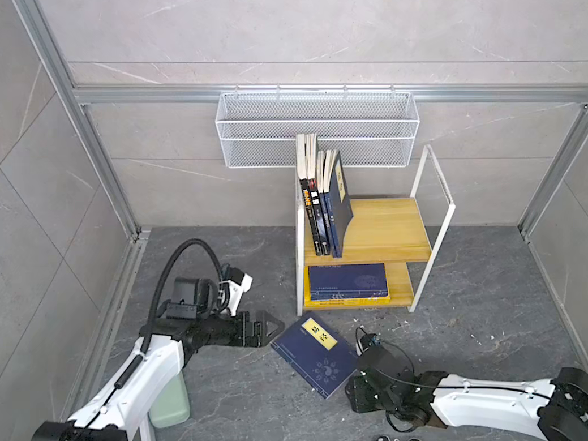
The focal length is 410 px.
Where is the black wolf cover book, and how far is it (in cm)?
(317, 203), 77.7 cm
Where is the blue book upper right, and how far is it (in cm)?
(325, 158), 81.6 cm
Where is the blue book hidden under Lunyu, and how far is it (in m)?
(352, 279), 0.990 m
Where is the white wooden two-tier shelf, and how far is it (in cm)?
(351, 252), 89.9 cm
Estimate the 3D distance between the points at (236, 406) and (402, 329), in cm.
43.2
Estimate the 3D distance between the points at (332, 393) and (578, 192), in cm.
81.5
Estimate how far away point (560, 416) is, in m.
0.456
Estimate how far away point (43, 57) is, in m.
0.854
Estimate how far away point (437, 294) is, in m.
1.092
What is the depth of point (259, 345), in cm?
74.5
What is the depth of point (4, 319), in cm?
76.0
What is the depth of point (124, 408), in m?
0.471
